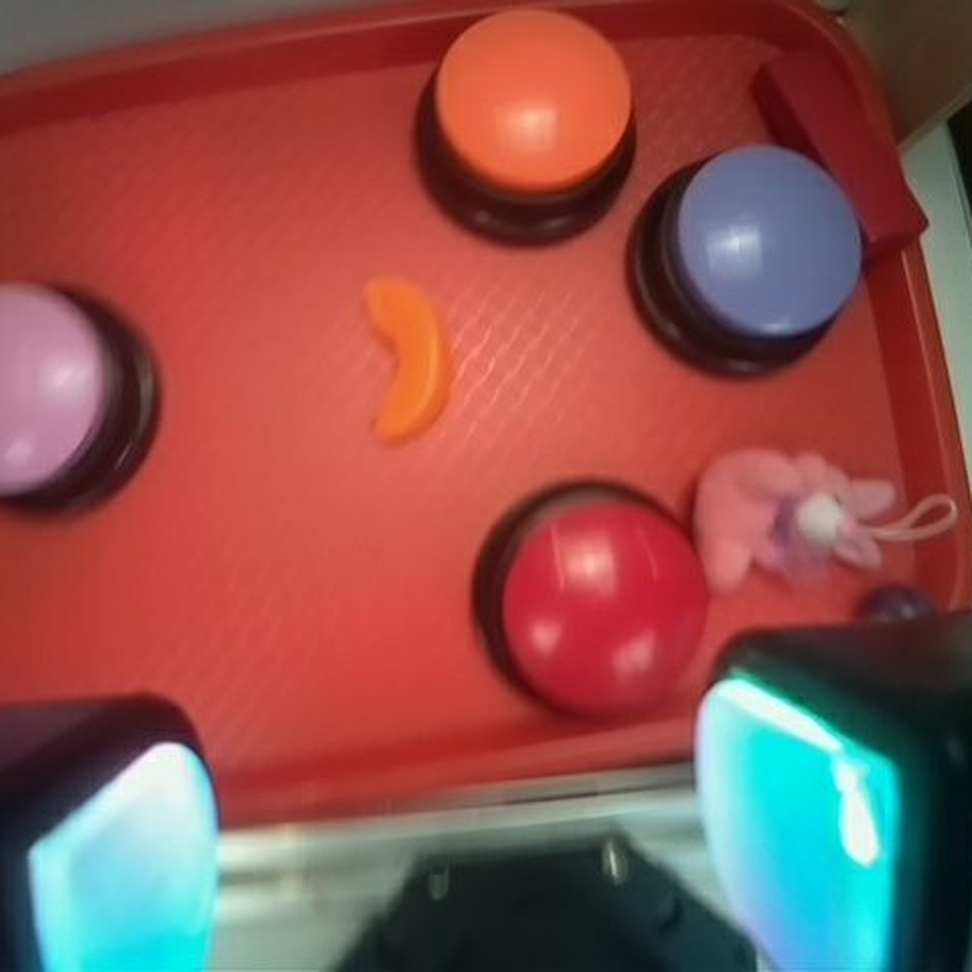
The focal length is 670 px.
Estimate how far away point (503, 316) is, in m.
0.27
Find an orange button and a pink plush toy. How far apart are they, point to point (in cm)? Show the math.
Orange button: pixel (533, 90), depth ≈ 22.7 cm
Pink plush toy: pixel (772, 511), depth ≈ 25.5 cm
Difference in the image plane ≈ 17.5 cm
Depth difference = 25.5 − 22.7 = 2.8 cm
Straight-line distance = √(difference in the image plane² + depth difference²) = √(17.5² + 2.8²) = 17.7 cm
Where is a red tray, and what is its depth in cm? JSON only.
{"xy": [219, 183], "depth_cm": 27.3}
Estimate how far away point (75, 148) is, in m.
0.27
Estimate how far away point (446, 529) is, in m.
0.27
